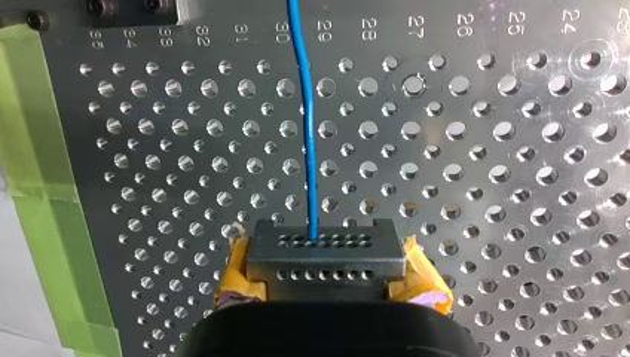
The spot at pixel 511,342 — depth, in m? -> About 0.239m.
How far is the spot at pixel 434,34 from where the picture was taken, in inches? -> 7.6in from the camera.
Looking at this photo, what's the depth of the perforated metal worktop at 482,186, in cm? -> That's 21.1cm.
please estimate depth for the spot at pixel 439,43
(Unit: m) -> 0.193m.
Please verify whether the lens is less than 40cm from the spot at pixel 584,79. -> yes
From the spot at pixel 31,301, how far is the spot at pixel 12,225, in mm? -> The distance is about 61mm.
